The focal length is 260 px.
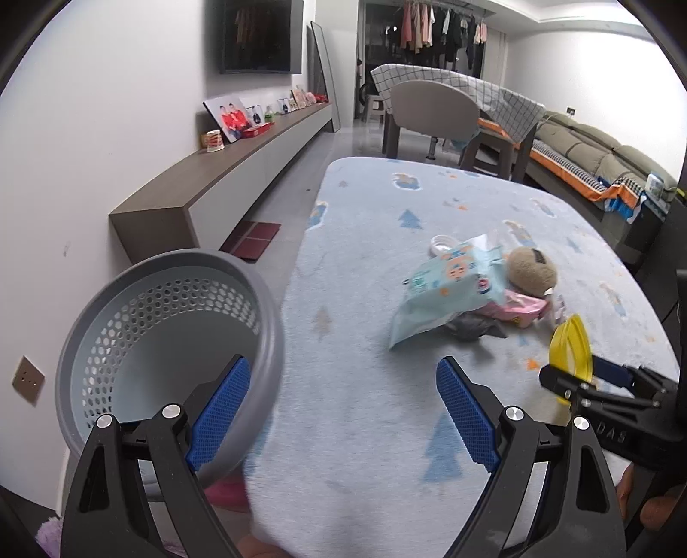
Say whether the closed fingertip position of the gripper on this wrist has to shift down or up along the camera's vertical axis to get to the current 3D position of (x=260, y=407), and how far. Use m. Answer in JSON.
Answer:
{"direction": "down", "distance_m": 0.043}

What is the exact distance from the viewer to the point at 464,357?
0.667 ft

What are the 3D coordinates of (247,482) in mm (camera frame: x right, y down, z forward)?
(-63, 127, 128)

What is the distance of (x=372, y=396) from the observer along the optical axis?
0.18 metres

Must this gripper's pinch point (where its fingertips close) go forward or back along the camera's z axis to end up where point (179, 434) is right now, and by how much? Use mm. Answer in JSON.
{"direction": "back", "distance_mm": 71}

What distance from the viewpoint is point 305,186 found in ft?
4.81

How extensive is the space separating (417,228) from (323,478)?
313mm

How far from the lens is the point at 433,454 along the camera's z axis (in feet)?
0.48

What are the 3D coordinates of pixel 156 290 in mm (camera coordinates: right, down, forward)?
(-236, 4, 270)

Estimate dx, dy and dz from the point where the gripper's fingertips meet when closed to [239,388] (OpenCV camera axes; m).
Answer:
(-0.043, 0.007, -0.033)

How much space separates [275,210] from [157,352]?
1.05m

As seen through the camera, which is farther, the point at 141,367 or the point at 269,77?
the point at 269,77

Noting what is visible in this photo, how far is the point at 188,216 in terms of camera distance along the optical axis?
0.53 m

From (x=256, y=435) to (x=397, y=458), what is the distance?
9.4 centimetres

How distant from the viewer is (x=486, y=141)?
1206 millimetres

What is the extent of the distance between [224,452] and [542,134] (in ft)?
11.55

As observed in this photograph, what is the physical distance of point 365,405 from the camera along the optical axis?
0.17m

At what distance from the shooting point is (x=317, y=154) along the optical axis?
1.97 meters

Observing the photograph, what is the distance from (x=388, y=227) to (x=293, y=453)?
0.944 ft

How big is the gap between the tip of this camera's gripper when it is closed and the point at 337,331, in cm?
9.0

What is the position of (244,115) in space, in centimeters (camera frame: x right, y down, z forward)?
(-48.8, -83.8, 101.6)

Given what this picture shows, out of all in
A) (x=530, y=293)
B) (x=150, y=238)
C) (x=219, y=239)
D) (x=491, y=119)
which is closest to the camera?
(x=530, y=293)

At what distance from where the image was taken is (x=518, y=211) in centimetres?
42.8

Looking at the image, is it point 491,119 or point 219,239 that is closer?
point 219,239

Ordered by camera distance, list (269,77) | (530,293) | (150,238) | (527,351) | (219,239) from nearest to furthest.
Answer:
1. (527,351)
2. (530,293)
3. (150,238)
4. (219,239)
5. (269,77)

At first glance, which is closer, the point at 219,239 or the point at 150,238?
the point at 150,238

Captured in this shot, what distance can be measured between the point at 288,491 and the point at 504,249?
1.241 ft
